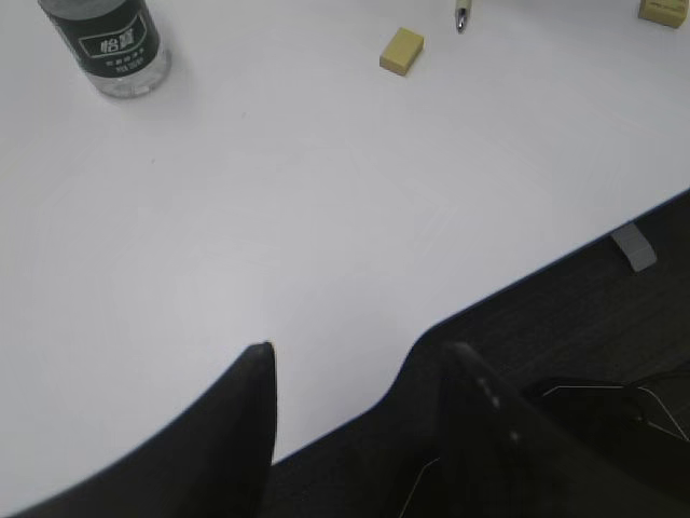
1. Camera-to-point at (108, 223) range, in cm? Digits only.
33.9
2. Guess how far the point at (270, 450) is from the lens. Use cm. Digits only.
11.2
3. Out of the point at (175, 495) and the point at (372, 200), which one is the farther away?
point at (372, 200)
4. what is distance of the point at (469, 498) to the camera
Use cm. Digits only.
9.7
5. What's the distance to the point at (509, 118) from the camera position, in cm? Digits only.
37.6
6. How far is the point at (372, 200) from the point at (469, 498), in cm? Digits only.
26.3
